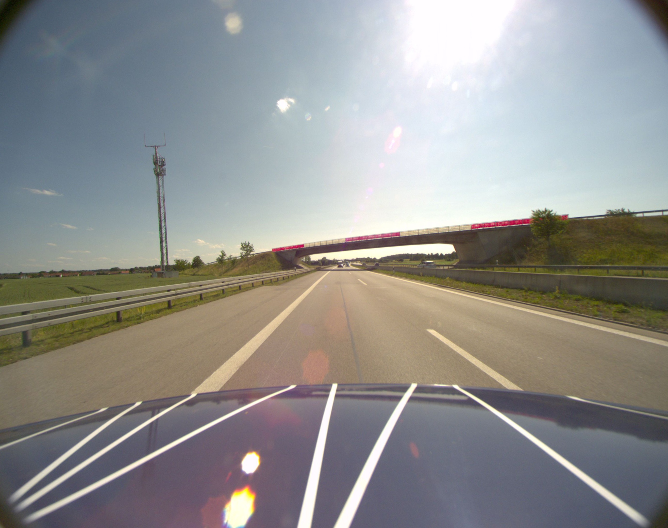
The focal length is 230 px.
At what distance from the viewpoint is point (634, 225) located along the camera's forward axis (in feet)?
109

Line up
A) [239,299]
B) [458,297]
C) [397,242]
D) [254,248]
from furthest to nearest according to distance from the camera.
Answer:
[254,248], [397,242], [239,299], [458,297]

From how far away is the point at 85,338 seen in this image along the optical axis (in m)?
5.84

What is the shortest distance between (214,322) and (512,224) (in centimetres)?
5027

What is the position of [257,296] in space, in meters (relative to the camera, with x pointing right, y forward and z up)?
(-4.24, 12.79, -1.60)

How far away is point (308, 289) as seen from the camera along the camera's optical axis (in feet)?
50.3

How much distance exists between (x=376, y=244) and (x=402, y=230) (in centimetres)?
750

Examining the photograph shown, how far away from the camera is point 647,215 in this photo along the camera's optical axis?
113 ft

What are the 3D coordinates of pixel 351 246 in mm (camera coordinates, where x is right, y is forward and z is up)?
(4151, 60077, 5240)

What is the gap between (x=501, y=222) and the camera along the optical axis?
1675 inches

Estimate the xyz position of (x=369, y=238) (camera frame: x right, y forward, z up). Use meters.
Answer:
(8.12, 55.42, 6.66)

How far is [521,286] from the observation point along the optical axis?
404 inches

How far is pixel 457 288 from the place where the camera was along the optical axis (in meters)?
13.4

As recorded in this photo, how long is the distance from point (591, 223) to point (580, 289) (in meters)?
42.3

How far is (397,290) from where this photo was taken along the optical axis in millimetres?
13449

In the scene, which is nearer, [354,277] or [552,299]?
[552,299]

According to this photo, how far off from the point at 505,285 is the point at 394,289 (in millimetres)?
5362

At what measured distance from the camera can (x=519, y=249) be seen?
38177 millimetres

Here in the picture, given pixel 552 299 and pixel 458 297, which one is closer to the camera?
pixel 552 299

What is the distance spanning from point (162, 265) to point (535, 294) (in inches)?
3269

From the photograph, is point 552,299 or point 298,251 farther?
point 298,251

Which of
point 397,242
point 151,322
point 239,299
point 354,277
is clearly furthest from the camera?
point 397,242

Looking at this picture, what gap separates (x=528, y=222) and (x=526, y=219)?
69cm
